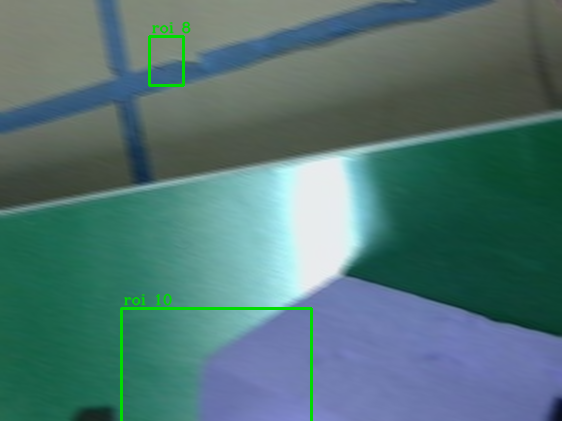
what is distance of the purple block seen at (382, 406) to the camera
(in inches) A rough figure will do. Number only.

5

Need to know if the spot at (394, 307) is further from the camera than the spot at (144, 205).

no

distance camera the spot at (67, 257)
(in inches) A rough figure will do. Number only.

9

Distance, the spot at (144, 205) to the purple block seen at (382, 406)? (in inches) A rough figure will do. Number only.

4

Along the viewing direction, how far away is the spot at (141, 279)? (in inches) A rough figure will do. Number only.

8

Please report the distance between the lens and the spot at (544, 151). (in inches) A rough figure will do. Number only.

6

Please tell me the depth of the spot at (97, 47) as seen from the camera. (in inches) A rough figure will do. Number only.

12

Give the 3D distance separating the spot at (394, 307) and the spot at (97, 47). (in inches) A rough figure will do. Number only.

8

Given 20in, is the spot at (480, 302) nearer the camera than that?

yes

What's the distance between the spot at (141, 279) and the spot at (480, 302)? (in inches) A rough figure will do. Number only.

4

